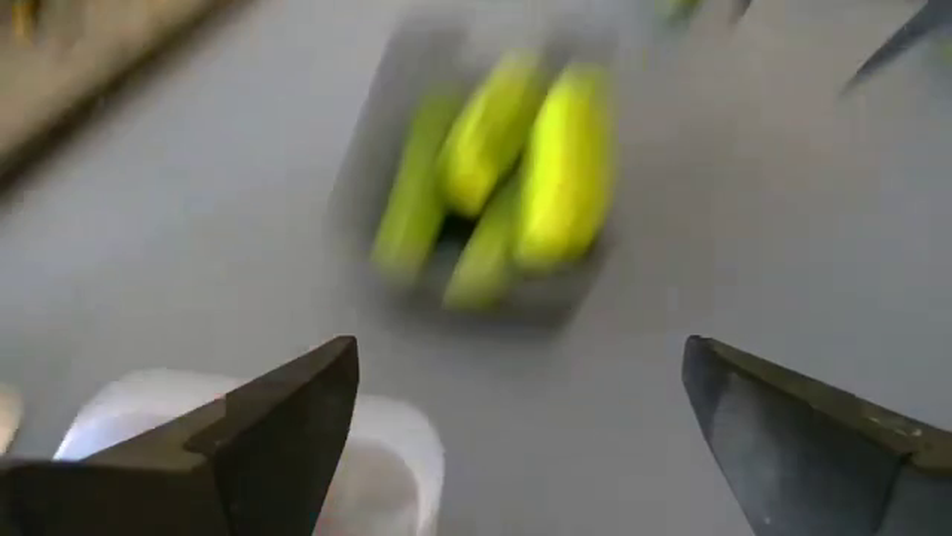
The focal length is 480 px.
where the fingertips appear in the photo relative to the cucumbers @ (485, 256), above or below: below
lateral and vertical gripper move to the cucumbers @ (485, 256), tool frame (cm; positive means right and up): [-0.8, -2.3]
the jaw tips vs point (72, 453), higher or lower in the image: higher
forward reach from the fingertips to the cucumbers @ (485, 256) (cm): 14.3
